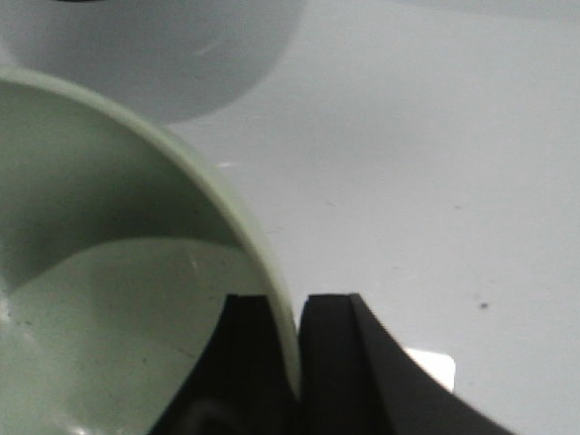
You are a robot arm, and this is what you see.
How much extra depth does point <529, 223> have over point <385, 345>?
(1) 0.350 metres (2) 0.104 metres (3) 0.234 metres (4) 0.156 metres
4
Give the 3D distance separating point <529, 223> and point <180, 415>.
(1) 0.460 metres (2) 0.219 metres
2
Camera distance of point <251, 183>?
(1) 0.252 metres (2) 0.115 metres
1
